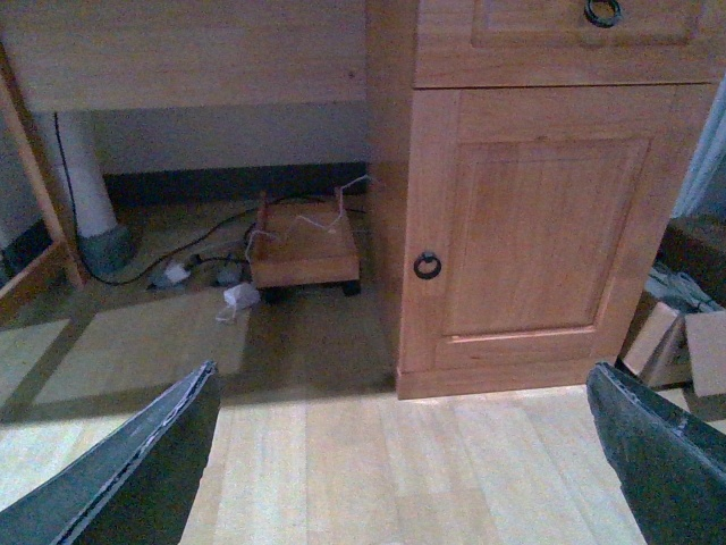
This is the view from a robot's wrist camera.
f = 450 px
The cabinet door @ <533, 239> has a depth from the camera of 68.5 centimetres.
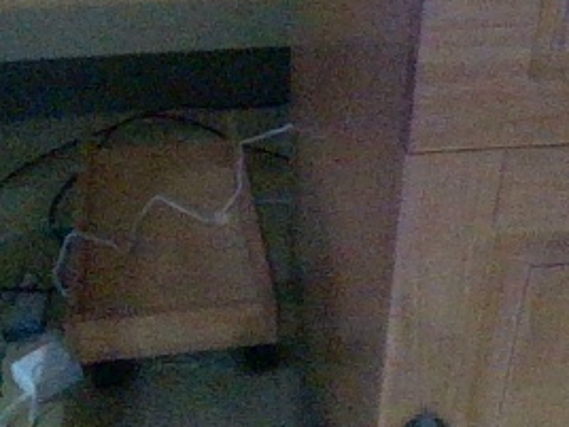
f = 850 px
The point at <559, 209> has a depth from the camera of 51.6 centimetres.
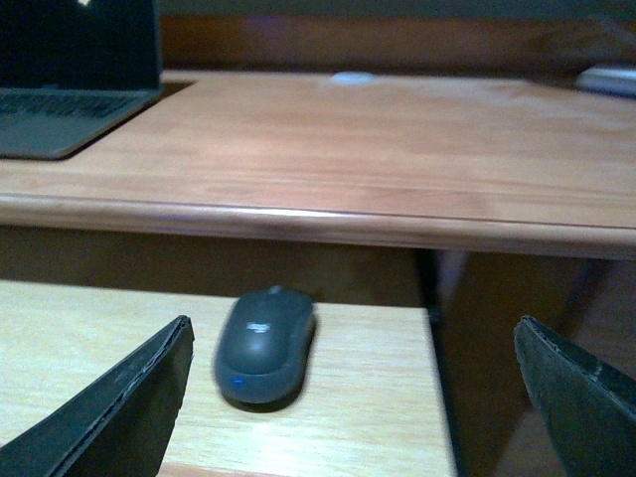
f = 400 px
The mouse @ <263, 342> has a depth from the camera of 24.3 centimetres.
